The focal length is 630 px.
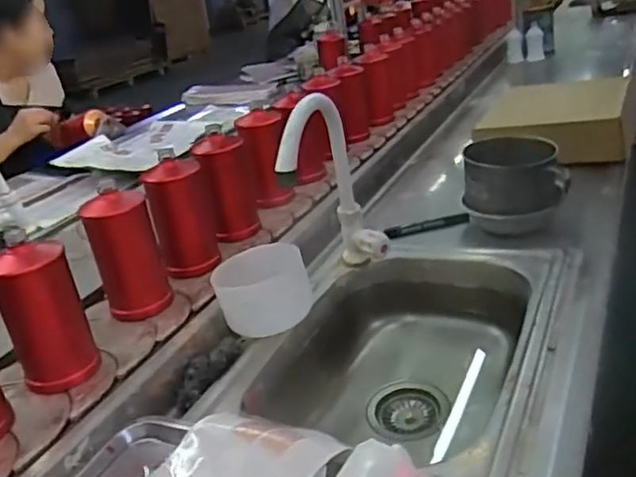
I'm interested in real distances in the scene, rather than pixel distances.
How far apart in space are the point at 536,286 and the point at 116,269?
1.858ft

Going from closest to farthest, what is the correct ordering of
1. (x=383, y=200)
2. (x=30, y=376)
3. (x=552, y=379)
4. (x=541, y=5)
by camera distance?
1. (x=552, y=379)
2. (x=30, y=376)
3. (x=383, y=200)
4. (x=541, y=5)

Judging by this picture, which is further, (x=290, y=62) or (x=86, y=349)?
(x=290, y=62)

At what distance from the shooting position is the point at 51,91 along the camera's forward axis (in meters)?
1.83

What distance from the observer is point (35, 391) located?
0.76 meters

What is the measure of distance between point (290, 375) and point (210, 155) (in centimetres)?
39.4

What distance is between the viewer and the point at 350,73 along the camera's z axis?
4.702 ft

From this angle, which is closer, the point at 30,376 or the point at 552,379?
the point at 552,379

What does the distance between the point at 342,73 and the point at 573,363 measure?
3.035ft

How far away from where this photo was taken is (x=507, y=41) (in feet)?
6.80

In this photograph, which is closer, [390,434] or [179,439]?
[179,439]

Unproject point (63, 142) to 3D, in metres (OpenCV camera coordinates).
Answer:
(-0.685, -0.259, 1.690)

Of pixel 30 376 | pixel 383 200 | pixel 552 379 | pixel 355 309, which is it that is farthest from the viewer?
pixel 383 200

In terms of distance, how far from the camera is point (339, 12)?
2410 mm

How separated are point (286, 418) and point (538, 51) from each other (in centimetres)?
167.6

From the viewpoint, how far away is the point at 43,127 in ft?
5.38

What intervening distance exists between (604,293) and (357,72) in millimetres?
871

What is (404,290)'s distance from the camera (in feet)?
3.11

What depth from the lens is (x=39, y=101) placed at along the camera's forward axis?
5.943 feet

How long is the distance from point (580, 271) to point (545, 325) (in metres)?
0.13

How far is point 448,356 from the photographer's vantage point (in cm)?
88.4

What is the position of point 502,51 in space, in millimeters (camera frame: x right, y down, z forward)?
(608, -616, 2076)

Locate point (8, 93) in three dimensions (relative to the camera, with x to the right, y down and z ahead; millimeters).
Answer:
(-858, -401, 1745)
